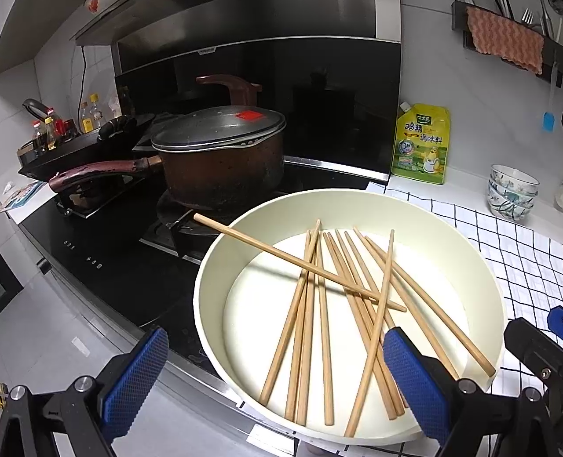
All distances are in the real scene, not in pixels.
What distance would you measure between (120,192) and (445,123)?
76.5 centimetres

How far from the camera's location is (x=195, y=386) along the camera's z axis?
22.2 centimetres

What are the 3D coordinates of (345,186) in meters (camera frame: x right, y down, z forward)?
(0.126, -0.084, 0.521)

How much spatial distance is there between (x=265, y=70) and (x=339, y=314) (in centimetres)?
52.6

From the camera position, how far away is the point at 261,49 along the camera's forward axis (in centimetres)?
50.0

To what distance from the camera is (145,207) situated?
49.6 cm

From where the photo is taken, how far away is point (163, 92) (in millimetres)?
671

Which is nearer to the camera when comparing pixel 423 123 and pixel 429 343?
pixel 429 343

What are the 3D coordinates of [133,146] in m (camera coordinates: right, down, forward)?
(-0.286, -0.166, 0.456)

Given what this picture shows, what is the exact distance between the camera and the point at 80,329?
1.09 meters

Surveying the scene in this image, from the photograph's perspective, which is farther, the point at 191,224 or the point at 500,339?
the point at 191,224

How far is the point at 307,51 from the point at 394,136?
0.25m

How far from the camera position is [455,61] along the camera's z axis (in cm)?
39.9

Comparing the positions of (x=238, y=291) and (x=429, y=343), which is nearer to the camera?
(x=429, y=343)

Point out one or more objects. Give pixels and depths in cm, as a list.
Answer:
- black stove (109, 238): 42.0 cm
- lidded brown pot (219, 151): 29.8 cm
- yellow pouch (421, 145): 52.0 cm
- wide cream bowl (364, 208): 33.9 cm

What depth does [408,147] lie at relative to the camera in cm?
53.0

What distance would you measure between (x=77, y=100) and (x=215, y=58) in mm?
910

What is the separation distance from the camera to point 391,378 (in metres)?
0.19
